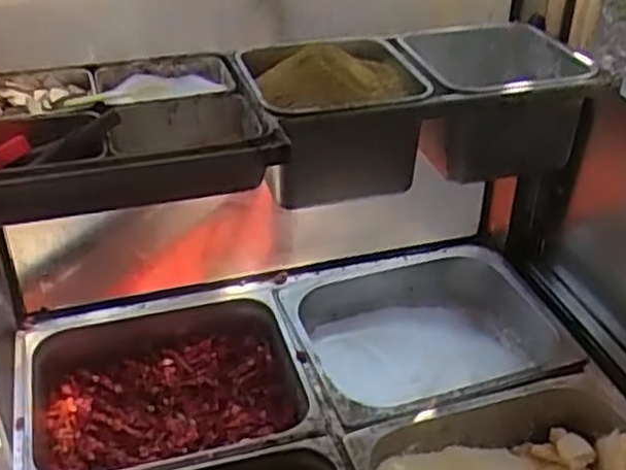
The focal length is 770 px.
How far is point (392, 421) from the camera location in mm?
827

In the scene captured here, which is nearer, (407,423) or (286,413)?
(407,423)

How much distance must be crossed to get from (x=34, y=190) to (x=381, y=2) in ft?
2.392

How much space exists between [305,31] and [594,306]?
556 mm

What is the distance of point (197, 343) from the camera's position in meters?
0.957

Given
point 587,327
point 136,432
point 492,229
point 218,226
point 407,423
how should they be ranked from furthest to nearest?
point 218,226 → point 492,229 → point 587,327 → point 136,432 → point 407,423

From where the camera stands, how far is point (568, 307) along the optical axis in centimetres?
103.2

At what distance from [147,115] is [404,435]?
0.423m

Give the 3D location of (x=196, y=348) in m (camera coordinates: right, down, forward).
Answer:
(-0.144, 0.140, 0.955)

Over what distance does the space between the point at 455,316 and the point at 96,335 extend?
1.548ft

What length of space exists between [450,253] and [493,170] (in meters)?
0.216

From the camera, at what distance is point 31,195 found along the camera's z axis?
61.9 centimetres

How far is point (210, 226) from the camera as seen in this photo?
4.091ft

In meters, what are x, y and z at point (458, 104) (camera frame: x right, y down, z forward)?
(0.146, -0.131, 0.775)

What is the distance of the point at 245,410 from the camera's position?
934 mm

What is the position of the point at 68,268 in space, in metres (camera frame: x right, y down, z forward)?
(-0.316, 0.043, 1.003)

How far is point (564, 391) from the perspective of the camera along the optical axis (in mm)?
872

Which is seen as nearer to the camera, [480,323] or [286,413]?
[286,413]

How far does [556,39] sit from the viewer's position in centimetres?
97.8

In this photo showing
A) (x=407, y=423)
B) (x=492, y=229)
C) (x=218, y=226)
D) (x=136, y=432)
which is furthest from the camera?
(x=218, y=226)

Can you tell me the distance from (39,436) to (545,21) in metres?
0.783

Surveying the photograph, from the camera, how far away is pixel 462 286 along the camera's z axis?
106.6cm

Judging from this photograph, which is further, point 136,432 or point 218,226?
point 218,226
